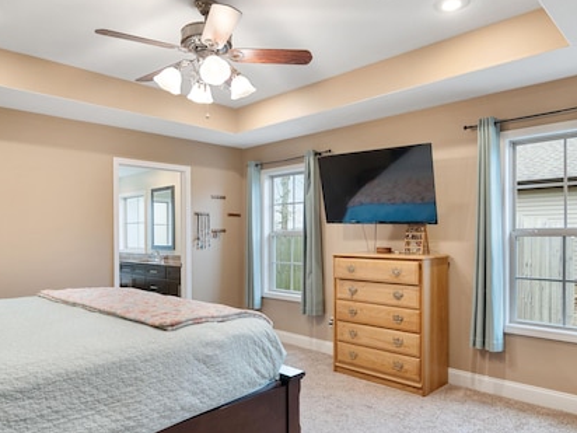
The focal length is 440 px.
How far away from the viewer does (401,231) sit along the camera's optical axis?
403cm

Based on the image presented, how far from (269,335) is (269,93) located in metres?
2.70

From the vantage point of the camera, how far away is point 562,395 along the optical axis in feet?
9.91

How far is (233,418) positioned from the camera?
205 cm

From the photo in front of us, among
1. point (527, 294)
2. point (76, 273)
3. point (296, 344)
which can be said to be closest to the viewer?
point (527, 294)

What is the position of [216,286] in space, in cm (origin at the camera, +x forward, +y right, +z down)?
(519, -86, 84)

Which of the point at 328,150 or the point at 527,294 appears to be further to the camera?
the point at 328,150

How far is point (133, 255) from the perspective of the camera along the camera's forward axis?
6.38 meters

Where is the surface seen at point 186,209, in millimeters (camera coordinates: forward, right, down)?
(4930, -1139, -73)

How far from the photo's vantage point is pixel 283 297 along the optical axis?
5013 millimetres

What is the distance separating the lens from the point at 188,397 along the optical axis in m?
1.88

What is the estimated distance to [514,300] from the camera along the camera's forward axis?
338 centimetres

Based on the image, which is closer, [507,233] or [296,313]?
[507,233]

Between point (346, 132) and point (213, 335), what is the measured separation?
9.54 feet

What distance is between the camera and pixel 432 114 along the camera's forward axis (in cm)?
381

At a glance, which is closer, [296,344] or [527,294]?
[527,294]

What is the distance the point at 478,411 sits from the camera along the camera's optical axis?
3004 millimetres

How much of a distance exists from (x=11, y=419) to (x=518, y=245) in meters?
3.36

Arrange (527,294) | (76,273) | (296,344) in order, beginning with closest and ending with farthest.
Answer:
(527,294) → (76,273) → (296,344)

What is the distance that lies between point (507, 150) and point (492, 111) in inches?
13.0

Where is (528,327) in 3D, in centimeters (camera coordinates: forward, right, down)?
(323, 178, 82)

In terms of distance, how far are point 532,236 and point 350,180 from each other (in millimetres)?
1527

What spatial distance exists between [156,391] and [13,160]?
114 inches
